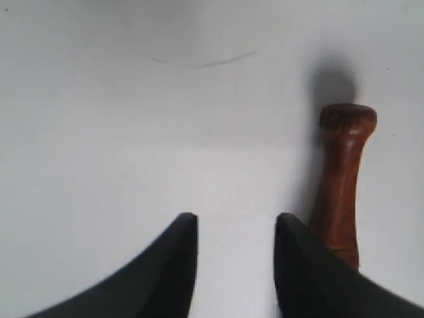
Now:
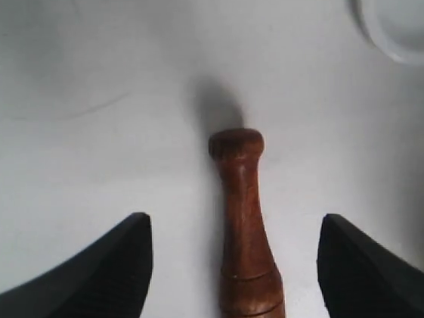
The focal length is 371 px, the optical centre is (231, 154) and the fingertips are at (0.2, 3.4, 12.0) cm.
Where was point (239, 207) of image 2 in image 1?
[339, 181]
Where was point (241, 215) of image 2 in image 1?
[339, 189]
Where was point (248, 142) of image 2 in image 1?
[365, 118]
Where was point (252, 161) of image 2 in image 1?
[363, 138]
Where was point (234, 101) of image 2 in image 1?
[352, 76]
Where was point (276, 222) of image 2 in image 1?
[364, 203]
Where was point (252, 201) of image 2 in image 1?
[352, 177]
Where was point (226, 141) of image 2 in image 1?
[345, 114]
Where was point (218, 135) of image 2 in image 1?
[331, 108]
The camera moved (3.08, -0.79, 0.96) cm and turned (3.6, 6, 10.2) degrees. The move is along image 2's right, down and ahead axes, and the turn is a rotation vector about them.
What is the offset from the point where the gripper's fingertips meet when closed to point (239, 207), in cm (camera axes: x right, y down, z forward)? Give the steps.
Match in image 1: (339, 181)
Lens distortion: small
Without the rotation = (339, 181) rotated by (-3.6, -6, -10.2) degrees = (304, 188)
Parallax in x = 304 - 239 = 65 px
Pixels from centre = 304 - 231 = 73 px
Depth = (focal length * move right - pixels from centre * move ahead) / parallax = (371 * 3.08 - 73 * 0.96) / 65 = (1142.68 - 70.08) / 65 = 1072.6 / 65 = 16.5 cm
Right of the camera = (x - centre x) * depth / focal length = (239 - 231) * 16.5 / 371 = 0.4 cm
Down from the camera = (y - centre y) * depth / focal length = (207 - 154) * 16.5 / 371 = 2.4 cm
Offset = (right, down, depth) - fingertips = (0.4, 2.4, 16.5) - (0.2, 3.4, 12.0) = (0.2, -1.0, 4.5) cm
Between the fingers? no
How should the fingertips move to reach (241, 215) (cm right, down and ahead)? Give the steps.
Match in image 1: (339, 189)
Lens distortion: small
Without the rotation = (339, 189) rotated by (-3.6, -6, -10.2) degrees = (305, 195)
Parallax in x = 305 - 241 = 64 px
Pixels from centre = 305 - 231 = 74 px
Depth = (focal length * move right - pixels from centre * move ahead) / parallax = (371 * 3.08 - 74 * 0.96) / 64 = (1142.68 - 71.04) / 64 = 1071.64 / 64 = 16.7 cm
Right of the camera = (x - centre x) * depth / focal length = (241 - 231) * 16.7 / 371 = 0.5 cm
Down from the camera = (y - centre y) * depth / focal length = (215 - 154) * 16.7 / 371 = 2.7 cm
Offset = (right, down, depth) - fingertips = (0.5, 2.7, 16.7) - (0.2, 3.4, 12.0) = (0.3, -0.7, 4.7) cm
Between the fingers? no
